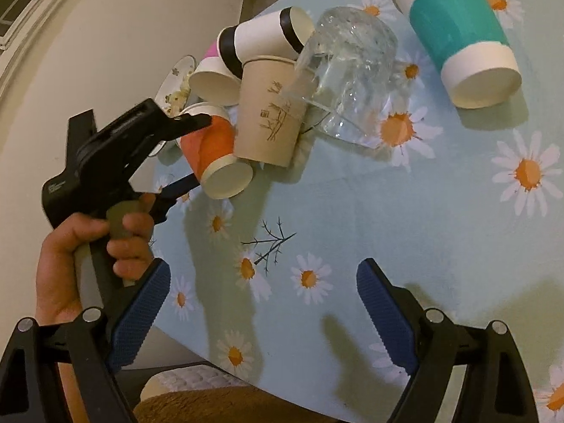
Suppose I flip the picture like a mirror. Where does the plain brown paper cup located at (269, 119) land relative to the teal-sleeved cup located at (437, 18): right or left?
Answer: right
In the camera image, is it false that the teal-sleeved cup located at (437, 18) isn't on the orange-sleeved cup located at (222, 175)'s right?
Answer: yes
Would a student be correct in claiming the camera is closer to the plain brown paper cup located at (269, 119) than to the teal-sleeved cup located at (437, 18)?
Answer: no
